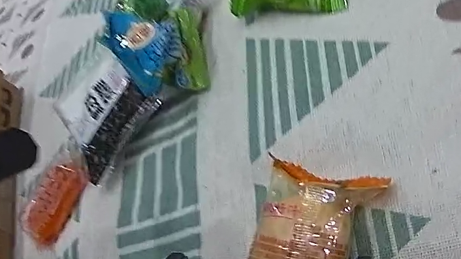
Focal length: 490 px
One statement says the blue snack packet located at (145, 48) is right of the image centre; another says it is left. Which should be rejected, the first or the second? the first
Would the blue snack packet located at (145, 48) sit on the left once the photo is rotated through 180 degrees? no
